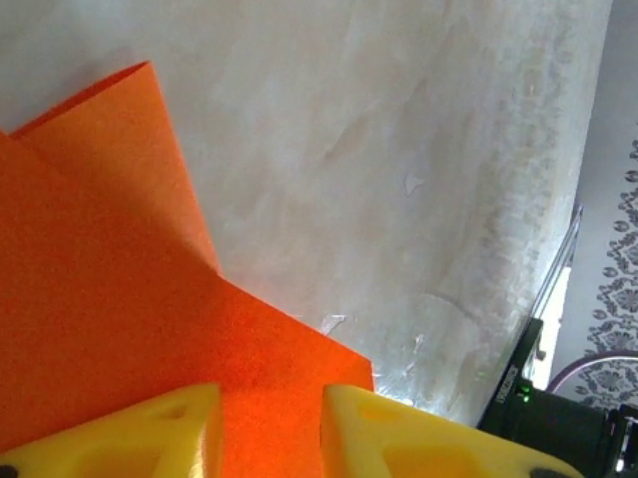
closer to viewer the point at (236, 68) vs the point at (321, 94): point at (236, 68)
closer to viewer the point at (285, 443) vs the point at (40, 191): point at (40, 191)
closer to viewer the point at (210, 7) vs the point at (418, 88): point at (210, 7)
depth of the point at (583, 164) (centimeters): 63.6
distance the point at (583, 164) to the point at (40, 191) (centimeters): 66.3
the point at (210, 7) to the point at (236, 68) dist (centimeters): 1.1
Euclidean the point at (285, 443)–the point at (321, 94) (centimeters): 7.3
